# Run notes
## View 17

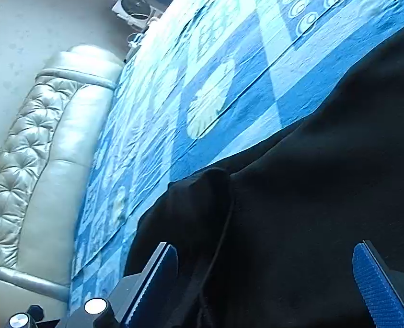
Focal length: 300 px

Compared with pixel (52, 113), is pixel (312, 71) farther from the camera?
No
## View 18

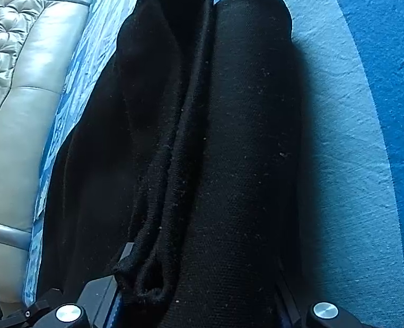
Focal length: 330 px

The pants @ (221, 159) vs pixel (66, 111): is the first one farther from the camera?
No
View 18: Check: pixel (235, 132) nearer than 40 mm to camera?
No
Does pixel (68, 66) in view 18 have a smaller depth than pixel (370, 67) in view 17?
No
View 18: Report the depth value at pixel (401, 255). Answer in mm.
~76 mm
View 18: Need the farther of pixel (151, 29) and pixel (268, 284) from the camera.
Pixel (151, 29)
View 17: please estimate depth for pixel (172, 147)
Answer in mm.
~497 mm
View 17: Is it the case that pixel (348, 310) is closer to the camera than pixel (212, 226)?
Yes
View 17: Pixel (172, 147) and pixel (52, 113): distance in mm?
~1361 mm
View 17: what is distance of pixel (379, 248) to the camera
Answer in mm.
~115 mm
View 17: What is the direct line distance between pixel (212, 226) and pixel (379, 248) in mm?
~127 mm
